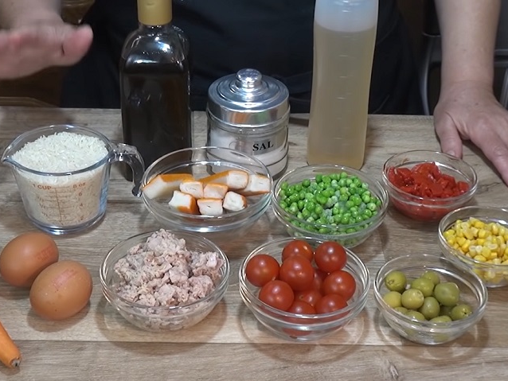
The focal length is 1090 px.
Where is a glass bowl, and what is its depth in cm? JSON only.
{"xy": [199, 171], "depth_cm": 117.8}
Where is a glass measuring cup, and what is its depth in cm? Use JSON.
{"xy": [66, 186], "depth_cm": 105.3}
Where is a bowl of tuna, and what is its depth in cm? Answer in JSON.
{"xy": [165, 278], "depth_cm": 98.0}
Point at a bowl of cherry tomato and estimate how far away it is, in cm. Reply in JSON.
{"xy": [304, 286], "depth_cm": 99.1}
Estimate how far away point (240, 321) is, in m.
0.996
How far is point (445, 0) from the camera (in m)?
1.342
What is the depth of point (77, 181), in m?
1.057
